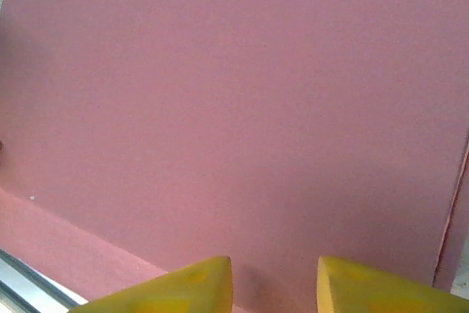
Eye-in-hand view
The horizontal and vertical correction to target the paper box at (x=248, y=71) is 1 cm to the left and 4 cm up.
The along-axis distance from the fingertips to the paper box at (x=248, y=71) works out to 4 cm.
